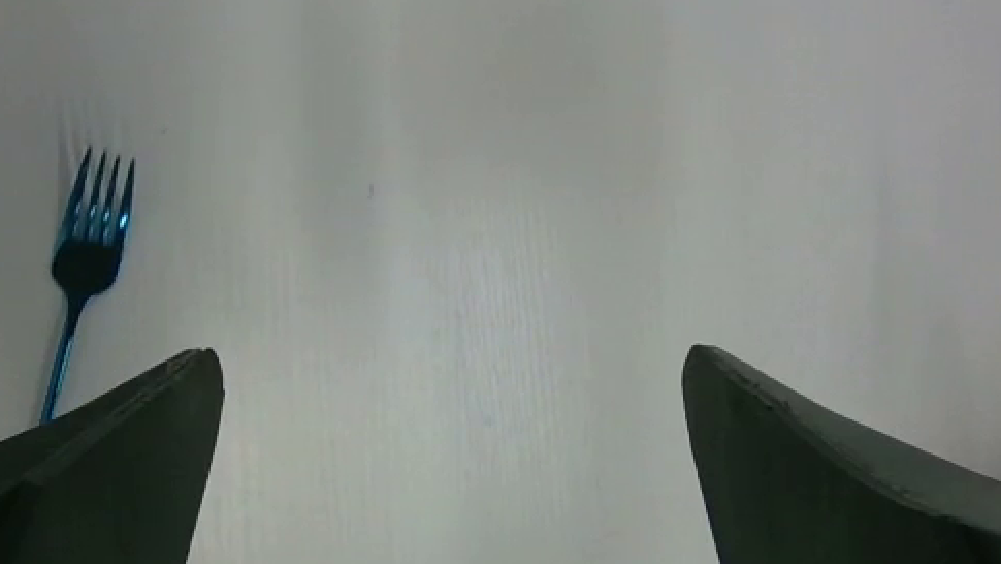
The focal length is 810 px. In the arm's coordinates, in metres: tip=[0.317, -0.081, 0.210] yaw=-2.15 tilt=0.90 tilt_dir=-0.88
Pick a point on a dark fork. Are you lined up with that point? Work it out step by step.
Dark fork: pixel (91, 240)
Going straight down, the gripper lands at: (289, 299)
Gap right in the picture ≈ -0.074 m
Gap up in the picture ≈ 0.024 m
Picture right, in the arm's axes = (cos(yaw), sin(yaw)) = (cos(-2.15), sin(-2.15)) = (-0.547, -0.837)
Picture up, in the arm's axes = (-sin(yaw), cos(yaw)) = (0.837, -0.547)
Move = gap right * picture right + gap up * picture up = -0.074 * (-0.547, -0.837) + 0.024 * (0.837, -0.547) = (0.061, 0.049) m
Target = tip + move = (0.317, -0.081) + (0.061, 0.049) = (0.378, -0.032) m
Length of the move = sqrt(0.061^2 + 0.049^2) = 0.078 m
Lined up (within 0.02 m)? 0.078 >= 0.02, so no
